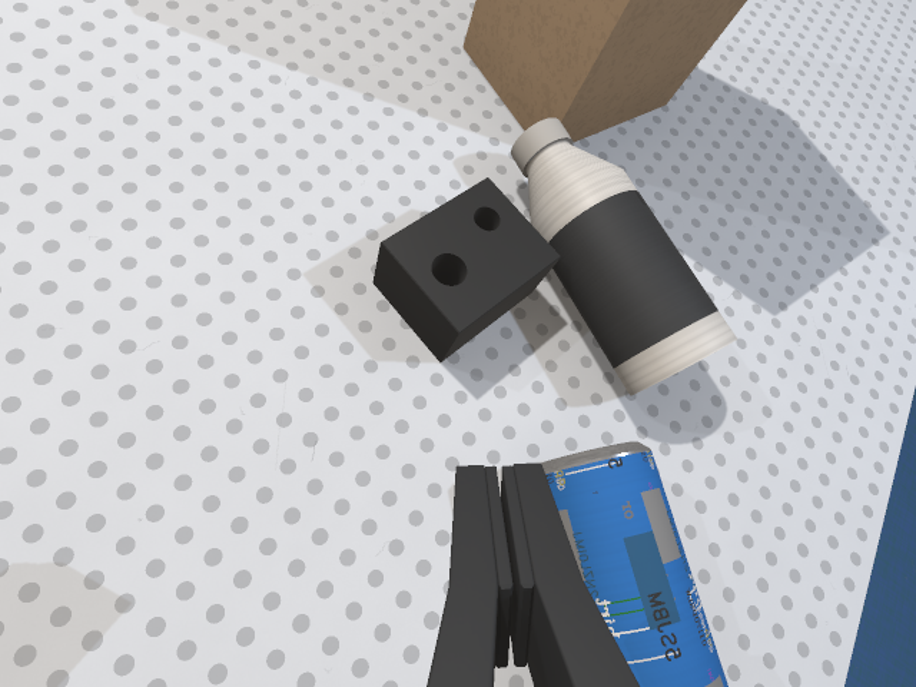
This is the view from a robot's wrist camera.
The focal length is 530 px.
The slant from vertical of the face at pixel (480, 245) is 90 deg.
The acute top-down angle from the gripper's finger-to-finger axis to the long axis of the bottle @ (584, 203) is 64 deg.
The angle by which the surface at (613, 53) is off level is 90 deg.
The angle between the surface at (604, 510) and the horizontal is 25 deg.
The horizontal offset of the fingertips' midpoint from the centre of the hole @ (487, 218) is 0.13 metres.
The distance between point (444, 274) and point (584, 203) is 0.07 metres.
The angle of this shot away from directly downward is 25 deg.
